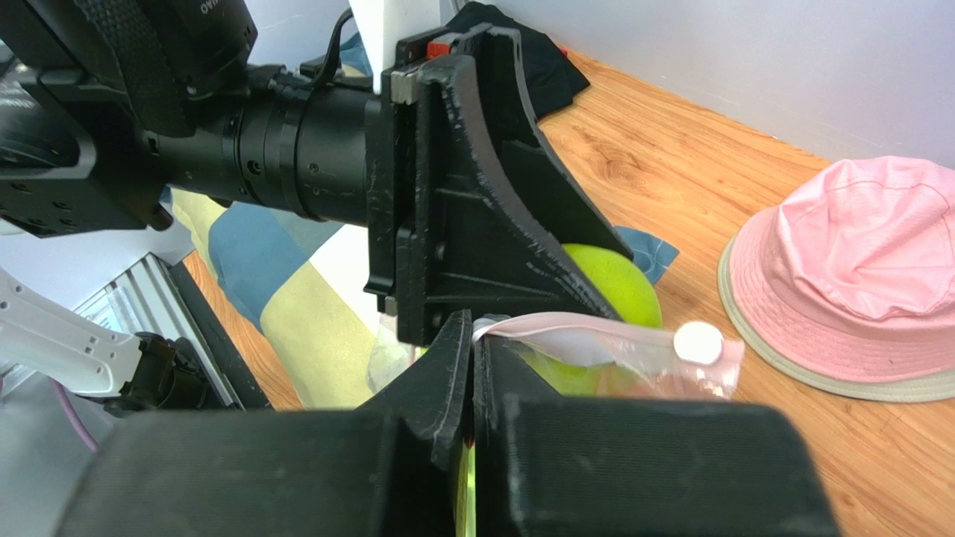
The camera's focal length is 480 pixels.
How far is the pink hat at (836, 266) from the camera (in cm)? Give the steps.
Actual size ≈ 22.0 cm
Edges: (836, 162), (836, 392)
Apparent size = 392 - 162 = 230 px
Distance = focal length × actual size / apparent size = 480 × 22.0 / 230 = 45.9 cm
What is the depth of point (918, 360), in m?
0.427
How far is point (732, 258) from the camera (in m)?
0.532
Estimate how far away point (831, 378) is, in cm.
45.8
